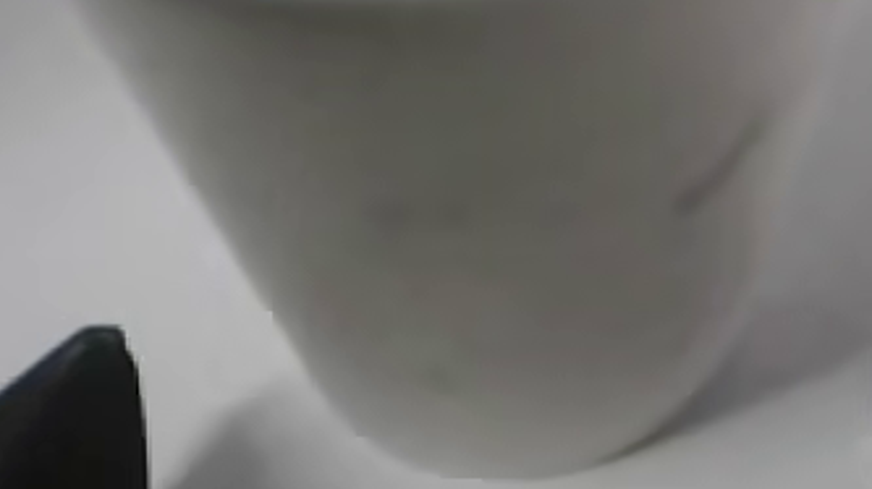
tip-to-cup offset: Left by 3 mm, up by 47 mm and back by 29 mm
